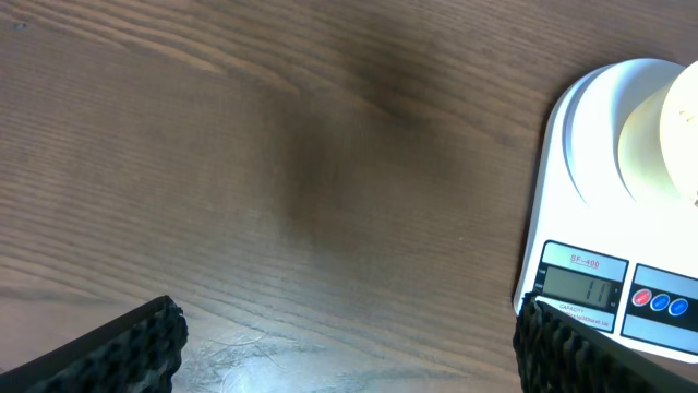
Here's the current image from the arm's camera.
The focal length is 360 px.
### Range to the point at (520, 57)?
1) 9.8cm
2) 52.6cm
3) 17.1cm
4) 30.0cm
4)

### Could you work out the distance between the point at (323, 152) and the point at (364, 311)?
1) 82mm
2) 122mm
2)

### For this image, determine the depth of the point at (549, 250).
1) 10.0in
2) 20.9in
1)

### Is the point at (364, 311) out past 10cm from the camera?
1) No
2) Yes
2)

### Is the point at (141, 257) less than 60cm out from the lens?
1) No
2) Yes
2)

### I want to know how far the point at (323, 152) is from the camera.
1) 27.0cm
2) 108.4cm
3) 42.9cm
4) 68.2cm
1)

